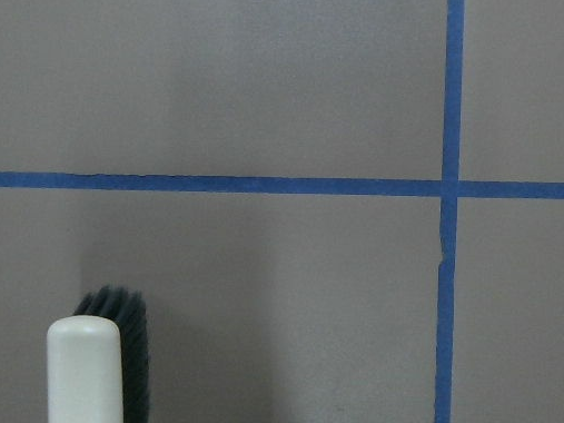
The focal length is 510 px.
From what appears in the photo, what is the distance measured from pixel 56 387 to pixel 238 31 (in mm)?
223

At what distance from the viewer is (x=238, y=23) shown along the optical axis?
12.11 inches

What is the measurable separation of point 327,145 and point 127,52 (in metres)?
0.135

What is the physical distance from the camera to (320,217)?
31.5 centimetres

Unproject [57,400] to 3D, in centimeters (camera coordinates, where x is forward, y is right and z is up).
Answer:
(27.1, -11.7, -9.8)

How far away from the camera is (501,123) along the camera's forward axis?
306 mm

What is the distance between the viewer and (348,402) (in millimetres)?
324

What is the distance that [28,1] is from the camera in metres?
0.312

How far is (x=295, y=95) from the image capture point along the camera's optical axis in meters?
0.310

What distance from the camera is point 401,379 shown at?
322 mm

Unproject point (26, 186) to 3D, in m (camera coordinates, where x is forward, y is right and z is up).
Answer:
(0.321, -0.160, 0.016)

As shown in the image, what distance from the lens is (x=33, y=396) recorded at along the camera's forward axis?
1.093 ft

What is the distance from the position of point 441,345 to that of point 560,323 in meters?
0.073

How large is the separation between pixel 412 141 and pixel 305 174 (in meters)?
0.067

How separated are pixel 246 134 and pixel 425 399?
0.197 metres

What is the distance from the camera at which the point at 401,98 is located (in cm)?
30.7

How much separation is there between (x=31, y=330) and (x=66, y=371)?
0.076 m

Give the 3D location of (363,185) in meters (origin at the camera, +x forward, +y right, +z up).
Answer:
(0.312, 0.049, 0.016)
